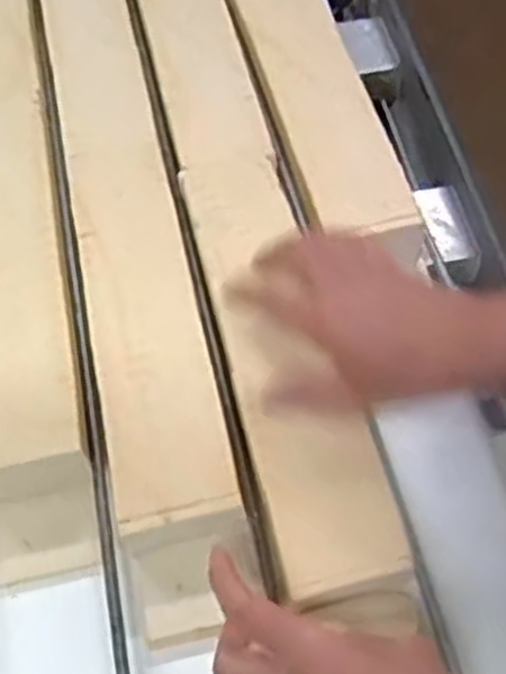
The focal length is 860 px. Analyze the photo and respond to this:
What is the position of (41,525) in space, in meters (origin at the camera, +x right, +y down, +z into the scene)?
(-0.138, 0.123, 0.571)

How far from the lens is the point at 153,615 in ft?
1.72

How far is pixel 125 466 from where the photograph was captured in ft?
1.77

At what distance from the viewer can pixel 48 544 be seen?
567mm

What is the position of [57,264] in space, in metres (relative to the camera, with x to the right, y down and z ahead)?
(-0.142, -0.053, 0.632)

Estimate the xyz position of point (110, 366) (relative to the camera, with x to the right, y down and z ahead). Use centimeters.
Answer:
(-9.5, 2.0, 58.3)

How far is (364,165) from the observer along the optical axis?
0.68 metres

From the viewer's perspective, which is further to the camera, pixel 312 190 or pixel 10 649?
pixel 312 190

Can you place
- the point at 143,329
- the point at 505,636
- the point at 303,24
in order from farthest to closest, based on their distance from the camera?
the point at 303,24 > the point at 143,329 > the point at 505,636

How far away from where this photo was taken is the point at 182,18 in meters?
0.77

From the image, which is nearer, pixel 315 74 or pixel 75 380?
pixel 75 380

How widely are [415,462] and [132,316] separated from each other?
0.714ft

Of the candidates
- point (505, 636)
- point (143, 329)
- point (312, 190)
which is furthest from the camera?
point (312, 190)

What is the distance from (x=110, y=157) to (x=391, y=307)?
0.31 meters

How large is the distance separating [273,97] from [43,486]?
364 millimetres

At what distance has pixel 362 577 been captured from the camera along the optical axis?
501 mm

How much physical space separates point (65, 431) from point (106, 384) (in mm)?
43

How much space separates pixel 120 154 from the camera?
681 mm

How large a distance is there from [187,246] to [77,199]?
96 millimetres

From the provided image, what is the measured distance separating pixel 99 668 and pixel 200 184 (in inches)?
13.88

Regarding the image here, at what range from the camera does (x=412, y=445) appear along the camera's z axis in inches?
22.40

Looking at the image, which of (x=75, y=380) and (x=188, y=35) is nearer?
(x=75, y=380)

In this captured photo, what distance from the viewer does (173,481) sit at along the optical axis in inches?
20.79
